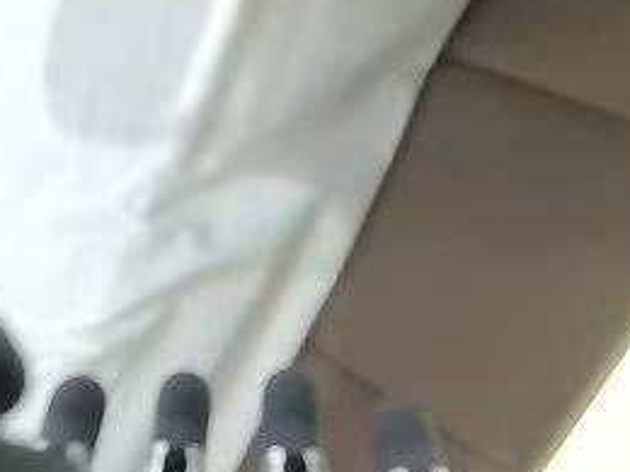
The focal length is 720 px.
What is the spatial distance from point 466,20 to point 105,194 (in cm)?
24.9

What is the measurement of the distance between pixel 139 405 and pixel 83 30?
8.96 inches

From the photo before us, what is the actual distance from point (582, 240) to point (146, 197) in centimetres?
24.9

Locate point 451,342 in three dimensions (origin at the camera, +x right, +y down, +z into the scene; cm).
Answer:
(8.4, 6.8, 47.1)

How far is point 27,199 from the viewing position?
441 millimetres

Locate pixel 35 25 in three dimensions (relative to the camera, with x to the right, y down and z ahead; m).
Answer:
(-0.175, -0.132, 0.461)

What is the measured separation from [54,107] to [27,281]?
10.7cm

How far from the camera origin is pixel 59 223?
1.395 feet

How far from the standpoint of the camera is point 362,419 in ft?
1.588

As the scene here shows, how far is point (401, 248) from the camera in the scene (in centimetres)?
49.3

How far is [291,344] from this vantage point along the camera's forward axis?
0.491m

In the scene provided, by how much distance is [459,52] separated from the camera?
1.642 ft

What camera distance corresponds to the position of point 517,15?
0.490 meters

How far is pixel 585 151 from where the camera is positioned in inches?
18.20

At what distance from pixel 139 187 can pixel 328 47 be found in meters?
0.130

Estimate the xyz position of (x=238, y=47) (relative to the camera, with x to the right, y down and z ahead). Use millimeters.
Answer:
(-42, -98, 407)

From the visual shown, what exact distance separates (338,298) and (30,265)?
206 millimetres

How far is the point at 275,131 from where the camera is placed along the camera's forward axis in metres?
0.431
